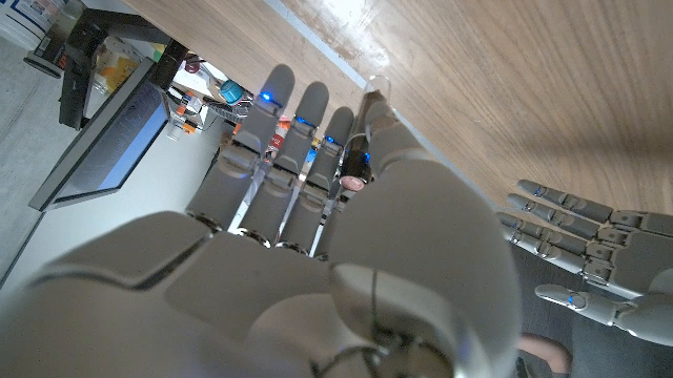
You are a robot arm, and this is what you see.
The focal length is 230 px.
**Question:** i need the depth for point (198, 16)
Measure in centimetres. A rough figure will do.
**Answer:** 36 centimetres.

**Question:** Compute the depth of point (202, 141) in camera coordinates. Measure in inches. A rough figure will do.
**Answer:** Approximately 83 inches.

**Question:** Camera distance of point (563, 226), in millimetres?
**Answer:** It's roughly 289 millimetres from the lens.

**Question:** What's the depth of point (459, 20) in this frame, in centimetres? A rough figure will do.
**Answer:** Its depth is about 22 centimetres.

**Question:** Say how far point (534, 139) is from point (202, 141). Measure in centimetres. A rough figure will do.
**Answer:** Somewhere around 232 centimetres.

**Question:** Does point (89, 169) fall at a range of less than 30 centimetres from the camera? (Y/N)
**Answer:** N.

